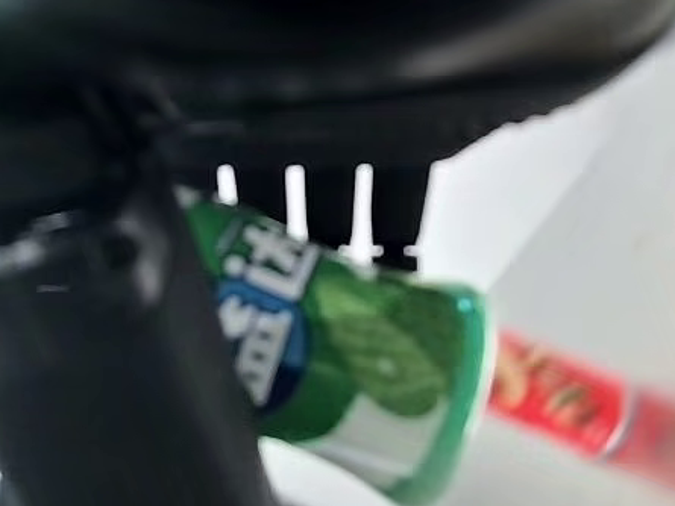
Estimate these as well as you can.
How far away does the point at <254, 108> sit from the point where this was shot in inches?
approx. 2.3 inches
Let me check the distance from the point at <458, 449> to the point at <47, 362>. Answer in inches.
approx. 2.8 inches
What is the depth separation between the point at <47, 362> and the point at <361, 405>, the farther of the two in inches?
approx. 1.4 inches
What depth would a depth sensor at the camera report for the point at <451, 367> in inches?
approx. 3.3 inches
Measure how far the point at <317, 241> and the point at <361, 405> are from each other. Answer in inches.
approx. 2.4 inches
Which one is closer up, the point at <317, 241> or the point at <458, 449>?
the point at <458, 449>
